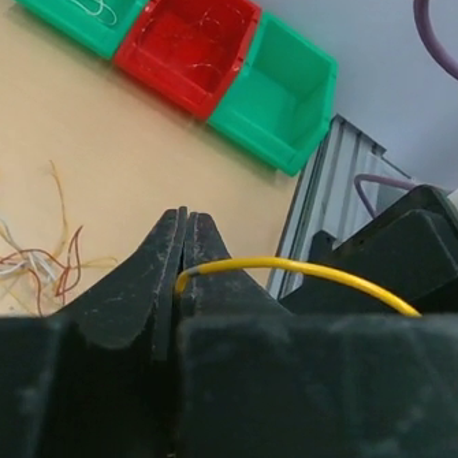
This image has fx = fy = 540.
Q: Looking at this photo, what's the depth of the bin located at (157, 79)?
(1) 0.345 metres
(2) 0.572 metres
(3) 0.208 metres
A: 2
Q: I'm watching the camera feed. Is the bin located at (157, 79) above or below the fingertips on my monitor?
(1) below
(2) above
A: 2
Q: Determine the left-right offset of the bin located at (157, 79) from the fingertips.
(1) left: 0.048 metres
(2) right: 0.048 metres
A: 1
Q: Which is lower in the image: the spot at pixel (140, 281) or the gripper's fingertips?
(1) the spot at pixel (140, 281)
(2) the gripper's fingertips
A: 1
